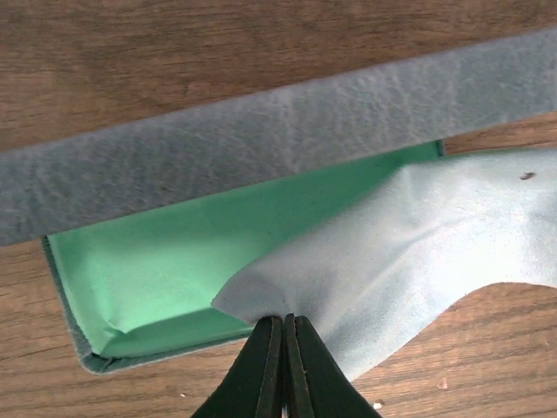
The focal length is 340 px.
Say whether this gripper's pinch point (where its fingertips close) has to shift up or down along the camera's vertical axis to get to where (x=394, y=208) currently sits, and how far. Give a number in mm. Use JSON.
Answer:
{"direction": "up", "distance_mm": 36}

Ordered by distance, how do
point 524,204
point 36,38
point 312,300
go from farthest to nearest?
point 36,38, point 524,204, point 312,300

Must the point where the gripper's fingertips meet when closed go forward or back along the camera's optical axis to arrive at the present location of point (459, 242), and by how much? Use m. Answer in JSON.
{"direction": "forward", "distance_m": 0.021}

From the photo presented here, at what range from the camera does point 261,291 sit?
0.295 ft

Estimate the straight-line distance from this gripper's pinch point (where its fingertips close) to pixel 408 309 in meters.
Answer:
0.04

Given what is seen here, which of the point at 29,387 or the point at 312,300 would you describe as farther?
the point at 29,387

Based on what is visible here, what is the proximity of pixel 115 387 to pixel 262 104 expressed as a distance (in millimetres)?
153

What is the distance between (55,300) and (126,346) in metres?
0.04

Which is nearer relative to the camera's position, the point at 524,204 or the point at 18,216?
the point at 18,216

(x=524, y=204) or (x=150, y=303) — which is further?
(x=150, y=303)

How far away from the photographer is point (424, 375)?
0.16 metres

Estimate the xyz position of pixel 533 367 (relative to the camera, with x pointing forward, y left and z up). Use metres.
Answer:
(0.167, -0.124, -0.077)

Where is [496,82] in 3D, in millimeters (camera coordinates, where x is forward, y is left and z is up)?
(67, -42, 26)

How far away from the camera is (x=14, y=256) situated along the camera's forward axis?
14.5 cm

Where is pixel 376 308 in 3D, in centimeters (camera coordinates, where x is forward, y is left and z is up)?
(10.5, -2.9, -3.0)

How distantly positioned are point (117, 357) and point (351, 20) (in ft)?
0.57

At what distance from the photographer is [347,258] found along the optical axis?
3.71 inches

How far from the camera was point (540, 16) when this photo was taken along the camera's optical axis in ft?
0.49

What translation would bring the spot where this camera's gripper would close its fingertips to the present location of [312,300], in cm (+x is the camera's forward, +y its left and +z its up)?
(-0.3, -0.8, 1.1)

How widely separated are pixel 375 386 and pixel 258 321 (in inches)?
3.99

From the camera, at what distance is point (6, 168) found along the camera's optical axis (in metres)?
0.06

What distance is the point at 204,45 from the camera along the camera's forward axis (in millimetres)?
141

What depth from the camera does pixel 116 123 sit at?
0.14m

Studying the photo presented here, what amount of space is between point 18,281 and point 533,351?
242 millimetres

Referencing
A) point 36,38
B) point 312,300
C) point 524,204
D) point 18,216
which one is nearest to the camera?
point 18,216

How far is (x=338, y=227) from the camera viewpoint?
0.09 metres

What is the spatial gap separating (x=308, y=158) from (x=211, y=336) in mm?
103
